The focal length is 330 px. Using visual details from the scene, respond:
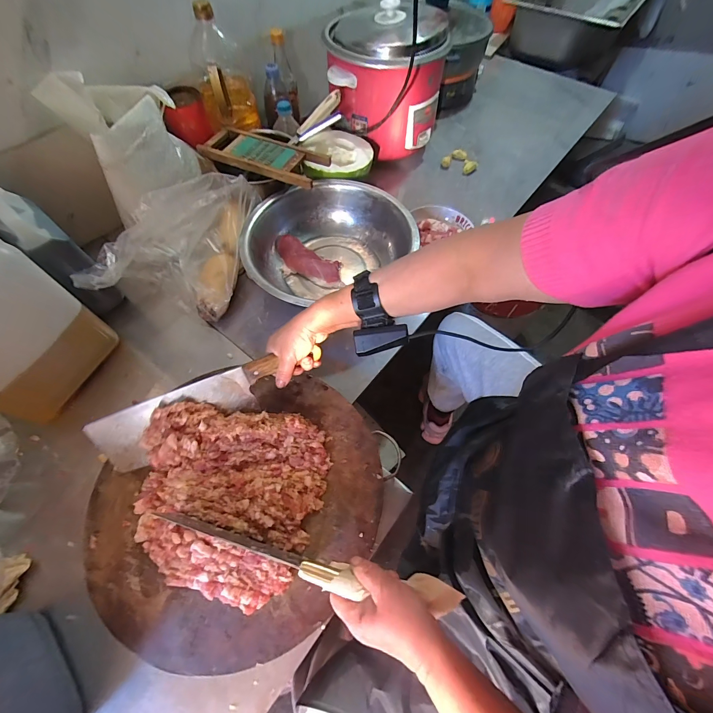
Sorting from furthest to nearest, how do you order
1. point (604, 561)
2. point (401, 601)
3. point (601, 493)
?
point (401, 601)
point (601, 493)
point (604, 561)

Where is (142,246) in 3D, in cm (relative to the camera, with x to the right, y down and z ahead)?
(-41.2, -21.2, 62.7)

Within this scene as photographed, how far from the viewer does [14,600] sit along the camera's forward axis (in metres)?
0.441

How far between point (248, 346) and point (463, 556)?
493 millimetres

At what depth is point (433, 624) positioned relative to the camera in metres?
0.308

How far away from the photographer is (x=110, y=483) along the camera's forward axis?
1.535 ft

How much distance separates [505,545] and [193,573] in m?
0.371

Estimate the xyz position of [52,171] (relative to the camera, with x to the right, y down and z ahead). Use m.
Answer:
(-0.619, -0.377, 0.663)

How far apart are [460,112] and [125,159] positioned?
0.977 m

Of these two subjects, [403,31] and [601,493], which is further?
[403,31]

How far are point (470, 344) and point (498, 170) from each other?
0.629 meters

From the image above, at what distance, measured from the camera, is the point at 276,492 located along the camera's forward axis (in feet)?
1.383

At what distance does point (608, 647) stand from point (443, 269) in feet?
1.006

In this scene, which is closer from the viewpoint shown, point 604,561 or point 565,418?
point 604,561

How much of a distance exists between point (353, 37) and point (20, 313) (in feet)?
2.781

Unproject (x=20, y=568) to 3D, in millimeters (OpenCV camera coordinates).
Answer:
(-466, 293, 451)

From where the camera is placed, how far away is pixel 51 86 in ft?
1.800

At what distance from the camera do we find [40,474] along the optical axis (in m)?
0.540

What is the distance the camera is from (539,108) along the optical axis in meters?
1.134

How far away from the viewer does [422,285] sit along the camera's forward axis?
1.224 feet

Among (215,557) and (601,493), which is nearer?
(601,493)

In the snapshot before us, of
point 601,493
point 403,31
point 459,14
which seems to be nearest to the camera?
point 601,493

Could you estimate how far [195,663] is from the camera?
0.382m
